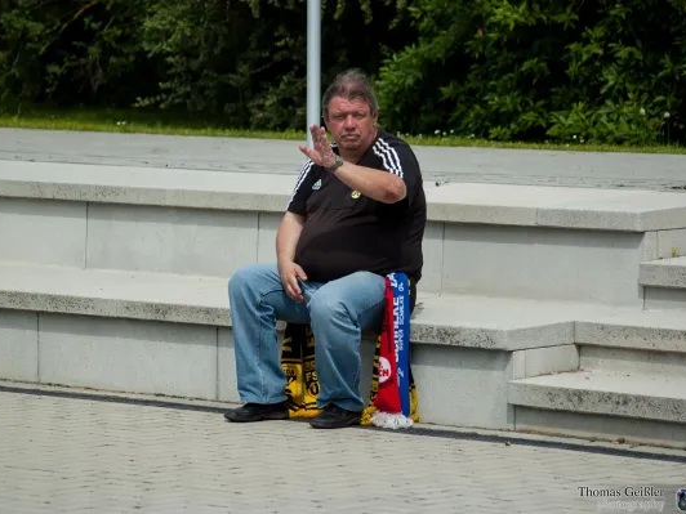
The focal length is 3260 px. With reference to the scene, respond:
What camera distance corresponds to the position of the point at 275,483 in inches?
450

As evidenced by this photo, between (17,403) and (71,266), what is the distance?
2.45 meters

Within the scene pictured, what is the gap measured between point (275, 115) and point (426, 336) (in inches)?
843

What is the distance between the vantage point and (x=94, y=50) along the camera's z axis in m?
38.3

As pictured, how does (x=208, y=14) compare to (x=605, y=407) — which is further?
(x=208, y=14)

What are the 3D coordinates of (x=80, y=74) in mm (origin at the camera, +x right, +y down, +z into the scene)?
(-3178, -2218, 39453)

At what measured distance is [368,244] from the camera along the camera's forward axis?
44.2ft

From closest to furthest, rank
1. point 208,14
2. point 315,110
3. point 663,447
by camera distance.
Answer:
point 663,447
point 315,110
point 208,14

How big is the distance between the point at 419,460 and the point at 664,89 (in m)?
17.1

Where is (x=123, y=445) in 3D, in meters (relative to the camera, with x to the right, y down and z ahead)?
(-0.86, 0.74, 12.74)

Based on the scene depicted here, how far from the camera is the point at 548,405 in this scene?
1289cm

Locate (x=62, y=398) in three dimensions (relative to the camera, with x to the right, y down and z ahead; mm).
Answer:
(-1262, 638, 14658)

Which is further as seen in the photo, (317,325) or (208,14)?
(208,14)

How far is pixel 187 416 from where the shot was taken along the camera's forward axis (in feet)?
45.5

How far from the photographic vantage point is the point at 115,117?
36.5m

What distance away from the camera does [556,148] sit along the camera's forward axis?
2437cm

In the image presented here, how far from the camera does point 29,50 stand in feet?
126

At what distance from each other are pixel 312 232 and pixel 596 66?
16.1 metres

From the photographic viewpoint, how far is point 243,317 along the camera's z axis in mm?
13670

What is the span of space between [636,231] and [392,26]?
18884mm

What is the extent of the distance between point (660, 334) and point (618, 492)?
2.18m

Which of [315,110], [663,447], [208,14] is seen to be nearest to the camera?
[663,447]
